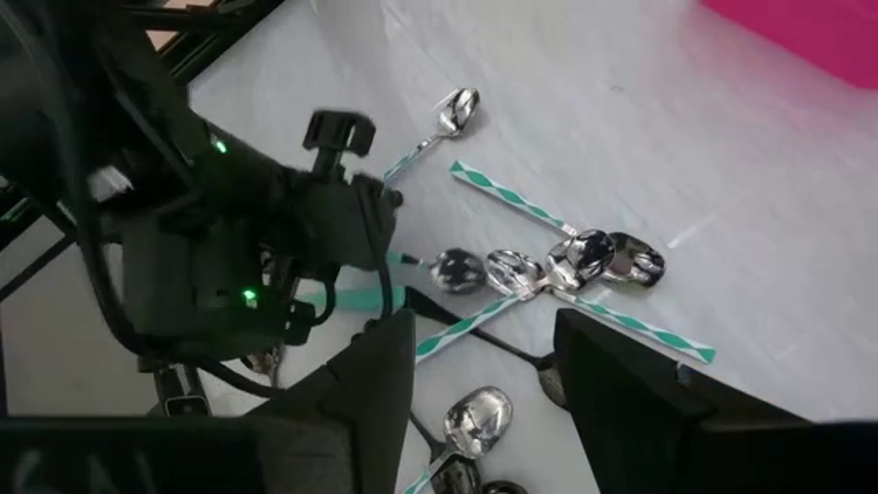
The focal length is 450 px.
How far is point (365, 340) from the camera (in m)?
0.085
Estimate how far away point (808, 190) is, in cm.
31.8
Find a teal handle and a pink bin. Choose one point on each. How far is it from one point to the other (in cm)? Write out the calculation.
Teal handle: pixel (461, 170), depth ≈ 40.9 cm
Pink bin: pixel (825, 29), depth ≈ 31.2 cm
Offset across the image ≈ 26.7 cm
Depth offset = 40.9 − 31.2 = 9.7 cm
Total distance = √(offset across the image² + depth offset²) = √(26.7² + 9.7²) = 28.4 cm
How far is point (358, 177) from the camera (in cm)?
28.3
